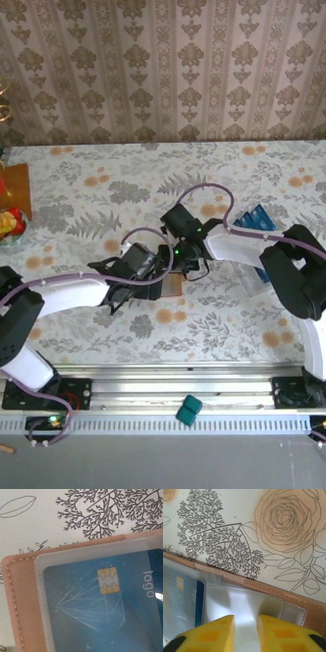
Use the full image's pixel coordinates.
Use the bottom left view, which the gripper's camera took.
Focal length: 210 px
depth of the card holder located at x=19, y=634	0.10m
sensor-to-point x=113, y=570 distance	0.09m
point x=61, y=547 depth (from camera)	0.10m
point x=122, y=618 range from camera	0.09m
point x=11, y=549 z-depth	0.11m
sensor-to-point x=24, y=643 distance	0.10m
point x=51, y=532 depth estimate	0.11m
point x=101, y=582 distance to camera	0.09m
